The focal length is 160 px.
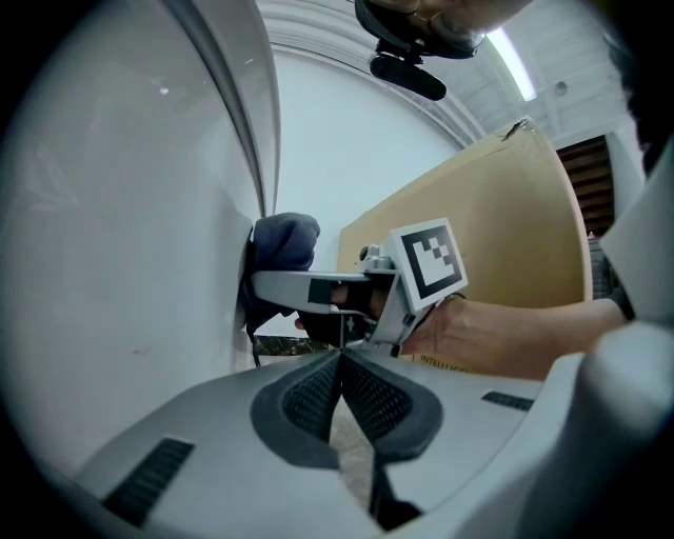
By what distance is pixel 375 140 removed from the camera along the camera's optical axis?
1.004 m

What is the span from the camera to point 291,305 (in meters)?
0.134

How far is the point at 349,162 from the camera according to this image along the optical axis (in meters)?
0.887

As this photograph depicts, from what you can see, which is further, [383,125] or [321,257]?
[383,125]

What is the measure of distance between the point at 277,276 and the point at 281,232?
0.041m

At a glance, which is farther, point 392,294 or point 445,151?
point 445,151

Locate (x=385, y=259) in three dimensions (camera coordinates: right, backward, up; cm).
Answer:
(4.2, -13.5, 0.8)

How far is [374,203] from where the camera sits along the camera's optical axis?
92.7 cm

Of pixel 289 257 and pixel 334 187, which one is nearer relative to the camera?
pixel 289 257

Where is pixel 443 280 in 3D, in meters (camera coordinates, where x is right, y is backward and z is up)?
(0.093, -0.125, -0.010)

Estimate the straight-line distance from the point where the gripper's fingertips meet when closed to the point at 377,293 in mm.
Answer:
51

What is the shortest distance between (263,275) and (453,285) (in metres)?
0.175

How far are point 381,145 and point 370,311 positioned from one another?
135.8cm

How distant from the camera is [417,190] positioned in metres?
0.327

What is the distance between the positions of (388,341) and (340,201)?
0.831 metres

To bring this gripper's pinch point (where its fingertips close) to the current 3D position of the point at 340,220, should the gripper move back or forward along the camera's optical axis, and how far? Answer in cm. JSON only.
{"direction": "forward", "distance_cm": 71.9}

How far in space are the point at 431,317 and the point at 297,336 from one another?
2.245 feet

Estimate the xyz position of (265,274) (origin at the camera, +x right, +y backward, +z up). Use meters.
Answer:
(-0.067, -0.141, -0.005)

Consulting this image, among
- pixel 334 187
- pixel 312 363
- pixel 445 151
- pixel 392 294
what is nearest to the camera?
pixel 312 363

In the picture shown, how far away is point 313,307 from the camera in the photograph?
131mm

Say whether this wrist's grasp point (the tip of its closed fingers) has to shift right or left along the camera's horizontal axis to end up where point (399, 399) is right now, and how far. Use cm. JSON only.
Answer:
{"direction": "right", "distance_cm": 1.9}

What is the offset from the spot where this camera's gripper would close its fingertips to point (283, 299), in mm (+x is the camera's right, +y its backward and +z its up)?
(-56, -25, 26)

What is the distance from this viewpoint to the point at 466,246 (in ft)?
0.717

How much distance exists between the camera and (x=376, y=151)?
99.1 centimetres

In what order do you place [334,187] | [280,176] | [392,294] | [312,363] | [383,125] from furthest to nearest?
[383,125], [334,187], [280,176], [392,294], [312,363]

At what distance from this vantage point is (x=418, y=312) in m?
0.121

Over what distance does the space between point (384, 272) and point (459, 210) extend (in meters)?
0.232
